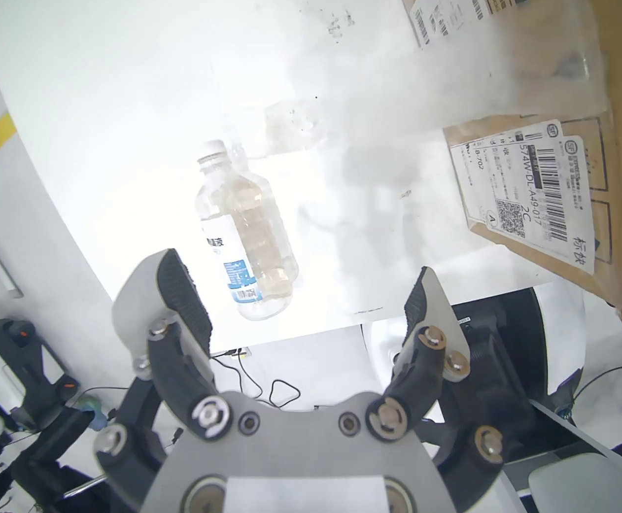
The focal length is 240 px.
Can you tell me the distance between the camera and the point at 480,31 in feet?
0.41

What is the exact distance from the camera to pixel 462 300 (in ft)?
0.95

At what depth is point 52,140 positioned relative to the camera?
25.5cm

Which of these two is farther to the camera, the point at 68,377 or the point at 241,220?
the point at 68,377

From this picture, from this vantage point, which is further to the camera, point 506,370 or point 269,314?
point 506,370

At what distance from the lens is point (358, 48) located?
208mm

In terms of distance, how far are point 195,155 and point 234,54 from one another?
0.10 meters

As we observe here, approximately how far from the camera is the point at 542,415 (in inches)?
23.25

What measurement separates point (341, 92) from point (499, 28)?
5.34 inches

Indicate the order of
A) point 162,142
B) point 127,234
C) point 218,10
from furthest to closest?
point 127,234
point 162,142
point 218,10

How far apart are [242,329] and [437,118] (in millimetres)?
340

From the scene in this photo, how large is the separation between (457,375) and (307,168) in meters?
0.22

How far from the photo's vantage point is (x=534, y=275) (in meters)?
0.27

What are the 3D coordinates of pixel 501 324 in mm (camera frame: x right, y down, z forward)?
(565, 202, 689)

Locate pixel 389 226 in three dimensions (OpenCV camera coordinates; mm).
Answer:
(87, -33, 265)

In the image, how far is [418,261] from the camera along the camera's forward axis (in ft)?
0.91

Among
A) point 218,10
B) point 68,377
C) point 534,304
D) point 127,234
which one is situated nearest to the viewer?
point 218,10

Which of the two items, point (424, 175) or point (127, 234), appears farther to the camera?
point (127, 234)

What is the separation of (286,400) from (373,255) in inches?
48.04

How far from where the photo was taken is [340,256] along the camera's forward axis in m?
0.28

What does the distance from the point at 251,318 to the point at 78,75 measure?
335 mm

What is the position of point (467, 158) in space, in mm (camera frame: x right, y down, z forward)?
(136, -85, 204)

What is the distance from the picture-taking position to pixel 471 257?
0.885 feet
